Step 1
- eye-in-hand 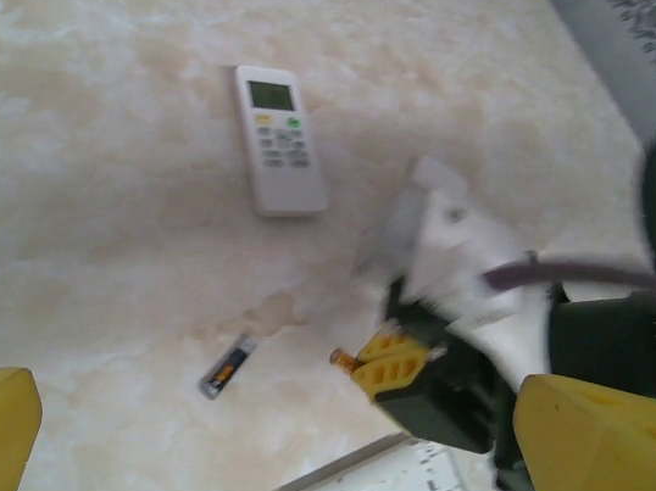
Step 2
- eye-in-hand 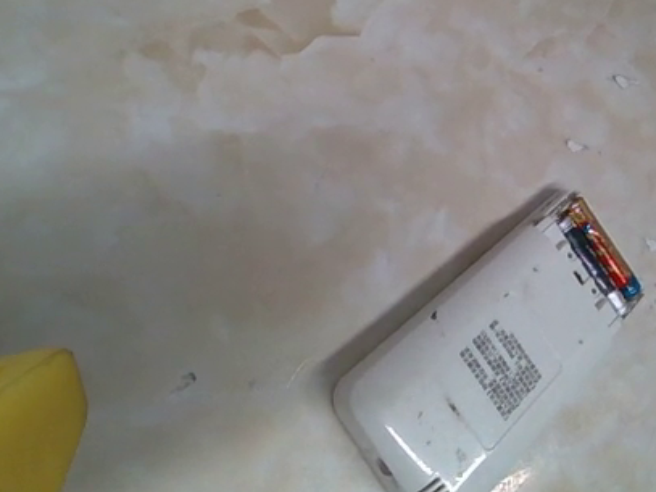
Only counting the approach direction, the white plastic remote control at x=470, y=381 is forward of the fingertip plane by 8 centimeters.
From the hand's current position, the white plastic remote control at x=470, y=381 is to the right.
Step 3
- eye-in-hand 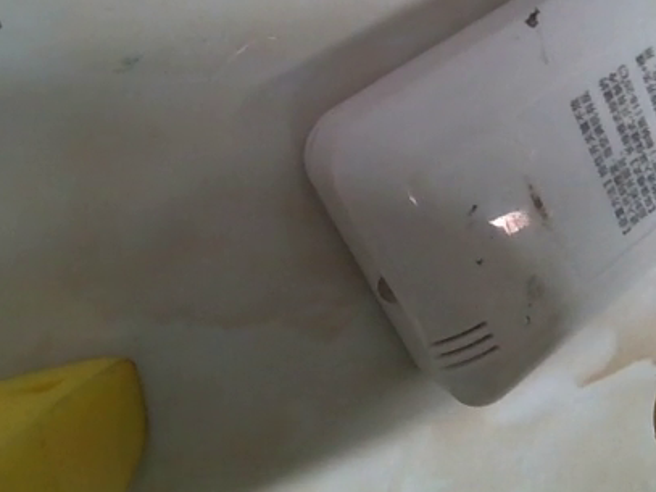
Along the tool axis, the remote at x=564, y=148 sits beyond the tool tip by 2 centimeters.
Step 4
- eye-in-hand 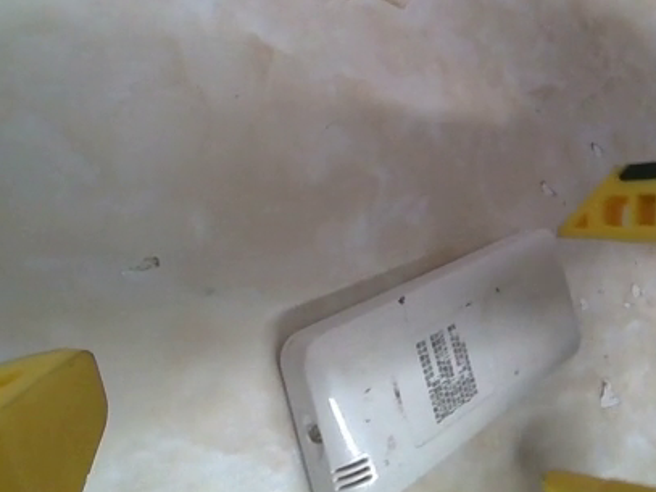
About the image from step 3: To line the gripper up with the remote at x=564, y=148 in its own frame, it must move 3 centimeters up.
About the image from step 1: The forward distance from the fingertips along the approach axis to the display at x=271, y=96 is 32 centimeters.
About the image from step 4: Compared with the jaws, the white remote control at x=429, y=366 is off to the right.
